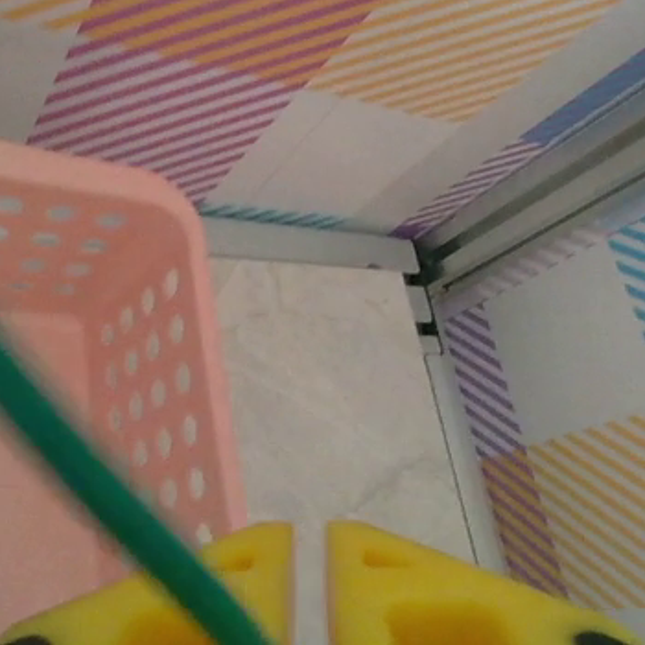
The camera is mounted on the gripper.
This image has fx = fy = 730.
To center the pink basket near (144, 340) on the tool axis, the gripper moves 4.9 centimetres to the left and 4.1 centimetres down.
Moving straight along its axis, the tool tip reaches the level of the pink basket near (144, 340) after 12.4 centimetres.
